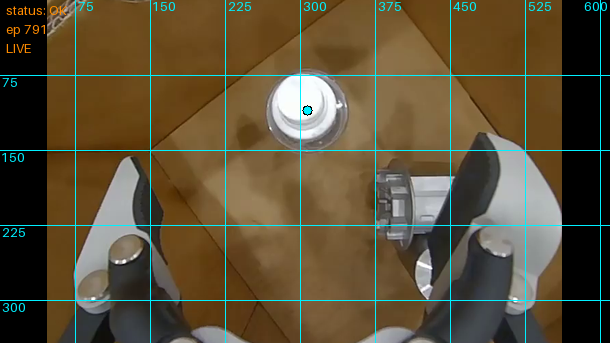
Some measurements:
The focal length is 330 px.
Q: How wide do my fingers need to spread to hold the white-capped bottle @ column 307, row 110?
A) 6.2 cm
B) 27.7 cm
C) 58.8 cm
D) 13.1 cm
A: A
